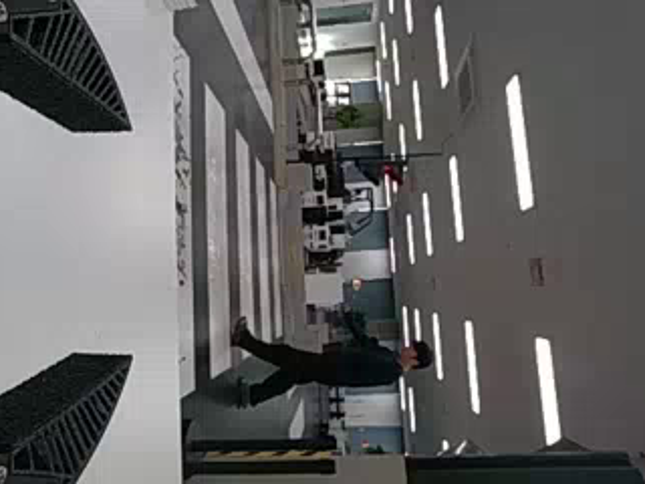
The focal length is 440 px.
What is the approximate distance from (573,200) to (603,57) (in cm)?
98.7

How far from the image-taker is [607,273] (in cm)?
301.3

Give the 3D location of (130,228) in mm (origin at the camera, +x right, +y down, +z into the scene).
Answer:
(-237, -16, 520)

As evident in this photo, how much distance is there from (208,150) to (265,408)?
9.718 ft

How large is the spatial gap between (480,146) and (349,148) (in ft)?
13.616

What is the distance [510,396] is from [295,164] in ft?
14.104

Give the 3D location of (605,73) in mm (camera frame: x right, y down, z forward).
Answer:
(1793, -1074, 2919)

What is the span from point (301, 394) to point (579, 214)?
6.111 metres

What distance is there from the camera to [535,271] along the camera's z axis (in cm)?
405.7

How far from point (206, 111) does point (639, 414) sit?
350.1cm

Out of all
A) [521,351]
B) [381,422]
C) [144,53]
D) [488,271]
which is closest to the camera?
[144,53]

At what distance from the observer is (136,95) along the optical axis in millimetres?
557

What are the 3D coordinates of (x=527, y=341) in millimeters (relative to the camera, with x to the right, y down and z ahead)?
(1943, 957, 4351)

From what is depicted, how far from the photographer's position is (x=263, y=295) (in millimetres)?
5089

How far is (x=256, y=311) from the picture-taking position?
4.699 m

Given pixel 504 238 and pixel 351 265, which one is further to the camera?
pixel 351 265

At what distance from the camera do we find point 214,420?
3.084m

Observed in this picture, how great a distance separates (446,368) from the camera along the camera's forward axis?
25.335 ft

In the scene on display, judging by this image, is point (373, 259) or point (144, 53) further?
point (373, 259)

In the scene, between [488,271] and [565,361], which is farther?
[488,271]

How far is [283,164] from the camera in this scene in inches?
264.90

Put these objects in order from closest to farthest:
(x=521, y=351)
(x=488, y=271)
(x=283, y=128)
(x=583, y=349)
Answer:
1. (x=583, y=349)
2. (x=521, y=351)
3. (x=488, y=271)
4. (x=283, y=128)

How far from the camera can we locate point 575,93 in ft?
10.796
